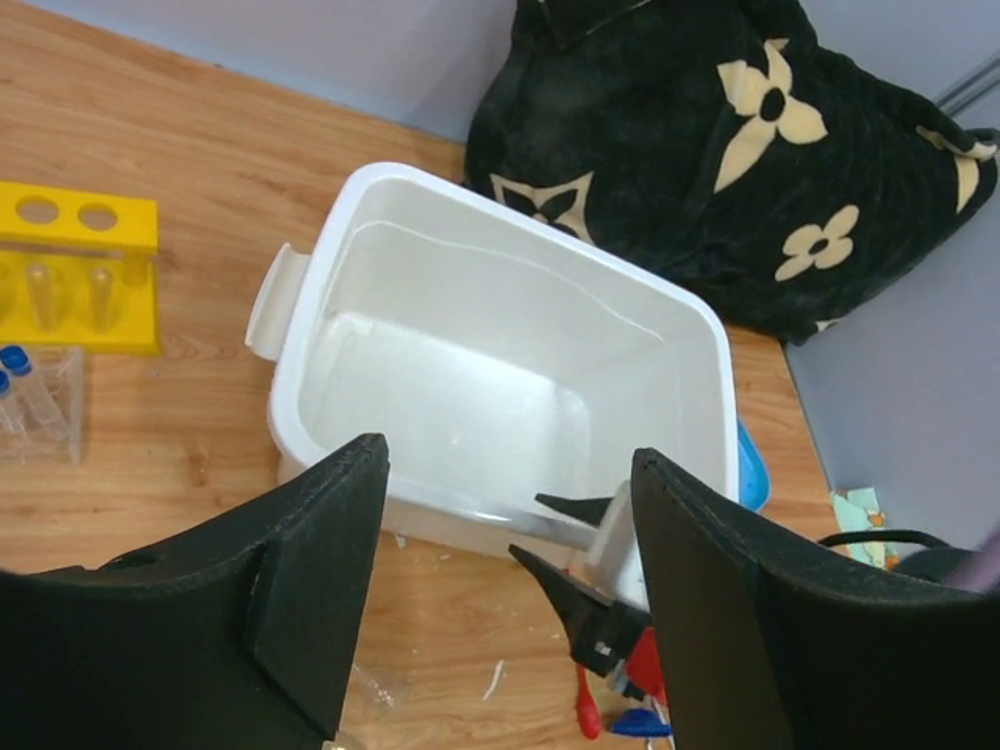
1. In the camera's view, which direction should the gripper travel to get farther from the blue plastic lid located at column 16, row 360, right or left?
right
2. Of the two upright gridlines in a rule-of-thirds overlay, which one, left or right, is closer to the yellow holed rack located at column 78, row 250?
left
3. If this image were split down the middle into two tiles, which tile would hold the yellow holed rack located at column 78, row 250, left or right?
left
